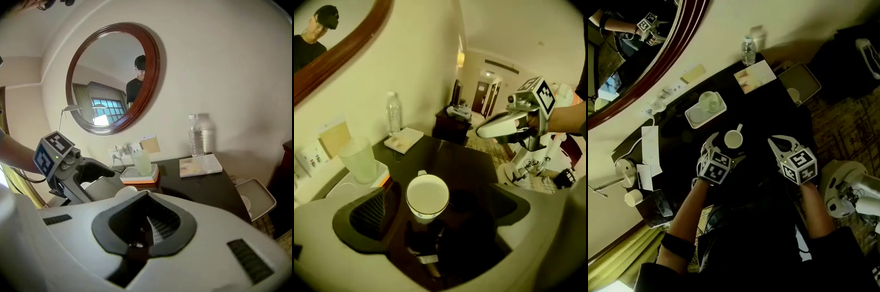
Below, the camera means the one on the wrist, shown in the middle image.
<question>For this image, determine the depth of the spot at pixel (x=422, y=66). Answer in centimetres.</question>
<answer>48.0</answer>
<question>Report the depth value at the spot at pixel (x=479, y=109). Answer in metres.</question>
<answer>4.232</answer>
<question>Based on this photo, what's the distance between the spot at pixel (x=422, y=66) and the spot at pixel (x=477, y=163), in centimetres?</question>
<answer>72.5</answer>
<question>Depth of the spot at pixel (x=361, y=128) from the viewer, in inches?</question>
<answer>10.4</answer>
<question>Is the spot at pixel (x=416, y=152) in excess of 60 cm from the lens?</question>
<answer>No</answer>
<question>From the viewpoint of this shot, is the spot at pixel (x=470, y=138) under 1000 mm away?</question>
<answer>No</answer>
